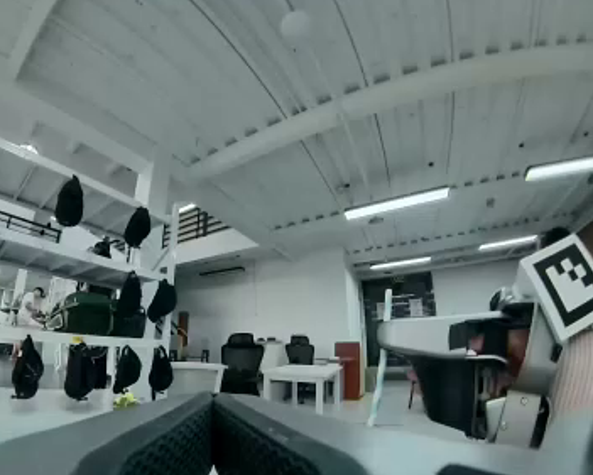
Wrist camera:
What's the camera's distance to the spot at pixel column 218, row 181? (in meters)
Around 3.02m.
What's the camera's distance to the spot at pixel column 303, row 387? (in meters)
Around 4.18m.
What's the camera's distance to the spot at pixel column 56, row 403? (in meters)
Around 0.74m.
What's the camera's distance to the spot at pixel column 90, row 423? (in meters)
Around 0.05m.
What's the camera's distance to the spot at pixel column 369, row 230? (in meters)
Around 4.88m.
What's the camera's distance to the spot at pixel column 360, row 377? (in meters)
Around 4.29m.
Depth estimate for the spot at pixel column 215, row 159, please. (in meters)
It's about 2.53m away.
